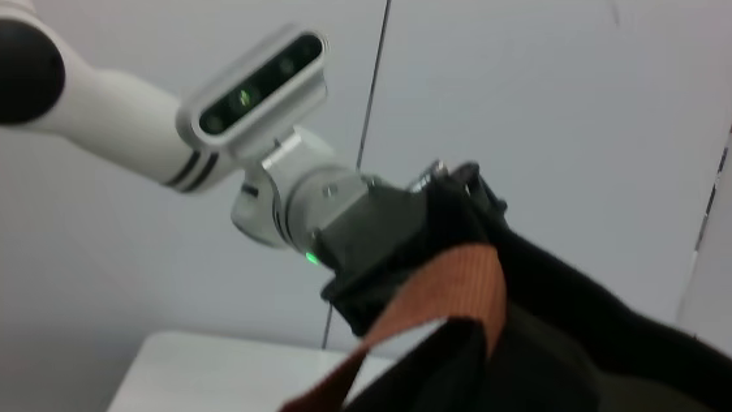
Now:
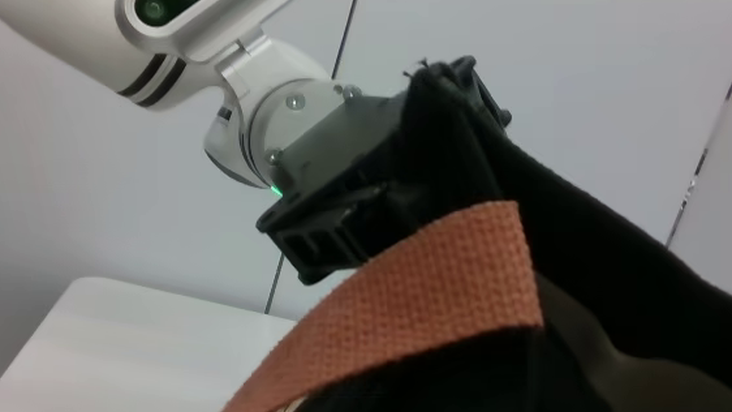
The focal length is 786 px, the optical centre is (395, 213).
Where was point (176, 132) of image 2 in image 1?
[227, 191]
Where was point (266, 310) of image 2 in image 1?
[324, 345]
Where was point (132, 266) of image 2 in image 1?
[199, 317]
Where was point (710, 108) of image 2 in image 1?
[725, 113]
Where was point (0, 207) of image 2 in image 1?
[77, 276]
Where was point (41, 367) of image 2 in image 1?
out of view
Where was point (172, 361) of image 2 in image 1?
[246, 403]
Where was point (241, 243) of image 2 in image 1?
[295, 285]
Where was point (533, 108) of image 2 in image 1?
[554, 132]
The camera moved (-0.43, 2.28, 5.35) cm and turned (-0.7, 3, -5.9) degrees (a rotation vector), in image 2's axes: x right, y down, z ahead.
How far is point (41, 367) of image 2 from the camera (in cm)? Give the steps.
In image 1: out of view, so can't triangulate
Depth ≈ 60.2 cm
